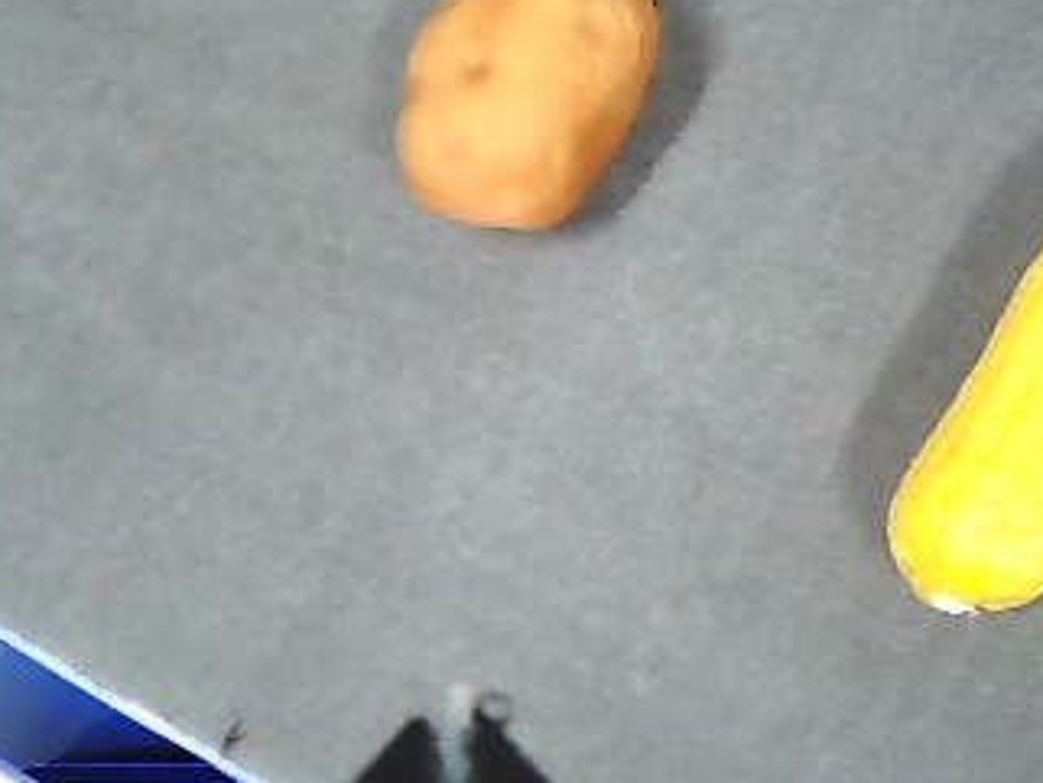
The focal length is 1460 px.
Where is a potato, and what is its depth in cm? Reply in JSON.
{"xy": [534, 53], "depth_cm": 38.2}
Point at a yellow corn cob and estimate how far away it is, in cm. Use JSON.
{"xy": [1002, 498], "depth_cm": 34.3}
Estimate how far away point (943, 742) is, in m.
0.371
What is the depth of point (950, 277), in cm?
40.5
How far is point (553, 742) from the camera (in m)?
0.387
